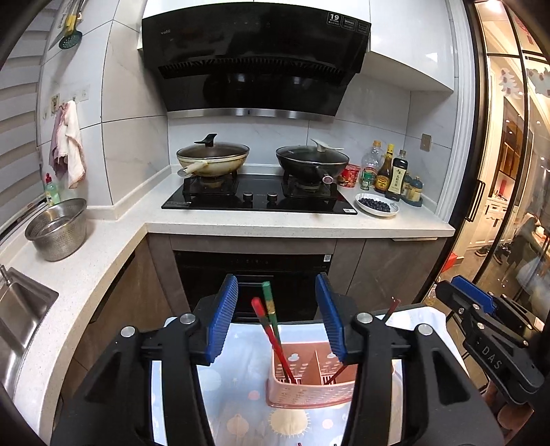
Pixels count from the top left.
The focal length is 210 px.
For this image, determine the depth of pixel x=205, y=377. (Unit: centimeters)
28.9cm.
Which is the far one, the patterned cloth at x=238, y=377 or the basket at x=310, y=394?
The patterned cloth.
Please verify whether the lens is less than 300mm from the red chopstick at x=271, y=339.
Yes.
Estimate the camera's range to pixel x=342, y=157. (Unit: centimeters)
84.8cm.
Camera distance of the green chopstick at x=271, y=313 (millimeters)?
207mm.
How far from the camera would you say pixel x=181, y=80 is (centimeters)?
75.6cm.
